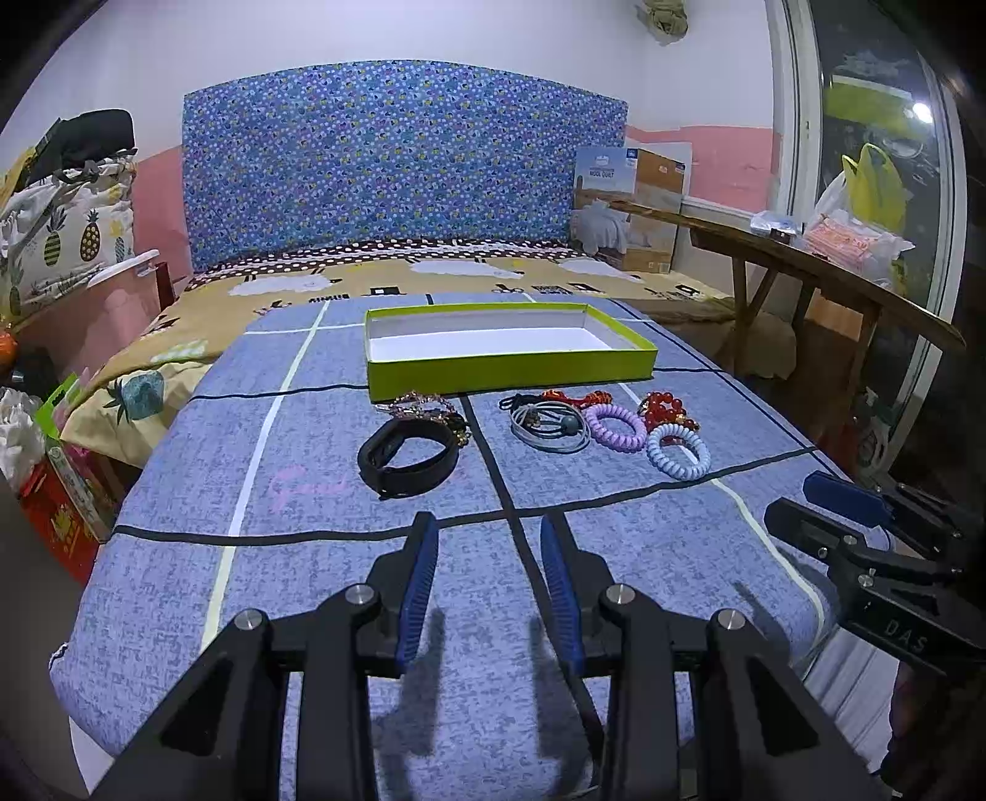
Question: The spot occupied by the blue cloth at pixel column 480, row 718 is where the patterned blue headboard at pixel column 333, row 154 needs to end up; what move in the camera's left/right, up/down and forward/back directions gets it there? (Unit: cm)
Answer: 58.5 cm to the right / 113.7 cm down / 98.2 cm back

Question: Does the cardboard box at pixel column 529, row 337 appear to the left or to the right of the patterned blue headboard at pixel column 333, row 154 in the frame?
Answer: right

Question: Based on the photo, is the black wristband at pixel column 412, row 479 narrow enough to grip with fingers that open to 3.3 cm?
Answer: nope

